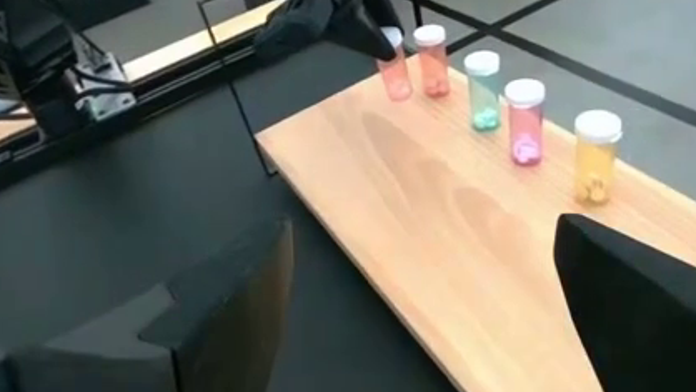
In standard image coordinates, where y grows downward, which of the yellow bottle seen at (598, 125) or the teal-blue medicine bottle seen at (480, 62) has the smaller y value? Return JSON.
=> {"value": "the teal-blue medicine bottle"}
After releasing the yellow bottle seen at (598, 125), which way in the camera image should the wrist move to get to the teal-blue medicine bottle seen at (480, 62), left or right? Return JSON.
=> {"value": "left"}
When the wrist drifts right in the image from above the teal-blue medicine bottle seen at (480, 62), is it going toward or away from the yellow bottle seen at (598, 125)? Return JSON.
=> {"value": "toward"}
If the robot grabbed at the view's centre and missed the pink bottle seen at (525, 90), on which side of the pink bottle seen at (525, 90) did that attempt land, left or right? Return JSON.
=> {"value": "left"}
